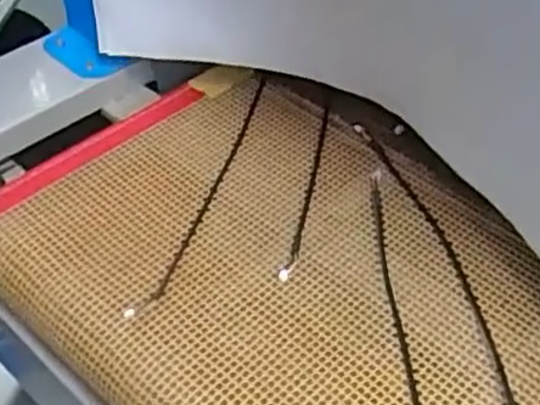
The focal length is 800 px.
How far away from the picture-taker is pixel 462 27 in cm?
45.9

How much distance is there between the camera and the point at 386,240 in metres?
0.532

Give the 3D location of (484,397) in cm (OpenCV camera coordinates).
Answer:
(12.2, 11.1, 44.9)

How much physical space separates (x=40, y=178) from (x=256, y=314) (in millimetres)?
198

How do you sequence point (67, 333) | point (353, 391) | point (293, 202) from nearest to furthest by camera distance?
point (353, 391) → point (67, 333) → point (293, 202)

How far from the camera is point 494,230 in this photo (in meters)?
0.538

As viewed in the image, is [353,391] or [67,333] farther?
[67,333]

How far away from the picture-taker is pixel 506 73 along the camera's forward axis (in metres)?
0.448

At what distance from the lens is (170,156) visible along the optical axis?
0.589m

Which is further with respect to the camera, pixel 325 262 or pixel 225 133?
pixel 225 133

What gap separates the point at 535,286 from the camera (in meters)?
0.510

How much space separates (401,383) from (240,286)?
11.9 cm

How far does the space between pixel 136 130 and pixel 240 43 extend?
10.9 cm

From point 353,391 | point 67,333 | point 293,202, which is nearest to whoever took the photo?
point 353,391

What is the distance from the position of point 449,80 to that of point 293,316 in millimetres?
176

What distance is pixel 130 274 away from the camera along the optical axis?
511mm

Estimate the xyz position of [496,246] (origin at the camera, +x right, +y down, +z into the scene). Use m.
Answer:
(0.153, 0.030, 0.532)

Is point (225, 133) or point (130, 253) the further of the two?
point (225, 133)

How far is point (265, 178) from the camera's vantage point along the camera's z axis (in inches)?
22.62

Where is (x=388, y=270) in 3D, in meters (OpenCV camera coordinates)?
(0.077, 0.044, 0.514)

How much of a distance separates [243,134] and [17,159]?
6.94 inches

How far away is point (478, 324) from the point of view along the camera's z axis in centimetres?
49.0

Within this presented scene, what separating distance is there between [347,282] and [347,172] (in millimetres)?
103
